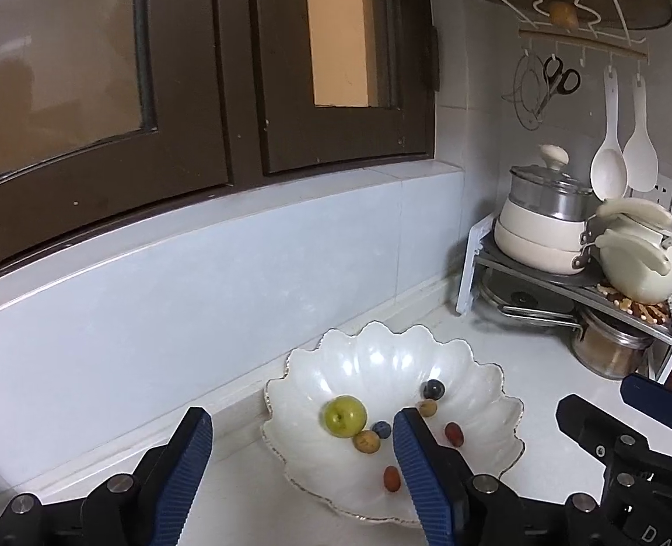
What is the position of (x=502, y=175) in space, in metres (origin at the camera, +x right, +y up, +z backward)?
(0.356, 0.216, -0.691)

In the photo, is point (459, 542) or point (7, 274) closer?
point (459, 542)

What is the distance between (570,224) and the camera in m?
0.455

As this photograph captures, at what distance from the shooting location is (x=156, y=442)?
0.320 meters

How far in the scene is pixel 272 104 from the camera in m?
0.380

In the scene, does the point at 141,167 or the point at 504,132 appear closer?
the point at 141,167

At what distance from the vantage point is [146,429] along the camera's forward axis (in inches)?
12.56

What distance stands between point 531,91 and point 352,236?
422mm

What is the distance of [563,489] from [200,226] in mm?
485

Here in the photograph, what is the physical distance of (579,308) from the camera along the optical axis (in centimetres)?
49.1

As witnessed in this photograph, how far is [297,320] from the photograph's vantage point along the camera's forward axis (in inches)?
16.85

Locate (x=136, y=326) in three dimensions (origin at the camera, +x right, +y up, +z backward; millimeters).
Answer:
(-180, -44, -287)

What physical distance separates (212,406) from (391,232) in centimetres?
32.6

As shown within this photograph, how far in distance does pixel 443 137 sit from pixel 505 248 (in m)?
0.227

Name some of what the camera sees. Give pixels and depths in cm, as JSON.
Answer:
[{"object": "white counter", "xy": [510, 358], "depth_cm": 51.5}]

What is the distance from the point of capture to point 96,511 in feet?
0.167

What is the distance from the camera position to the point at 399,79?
1.687ft

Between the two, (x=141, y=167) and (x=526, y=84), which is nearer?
(x=141, y=167)
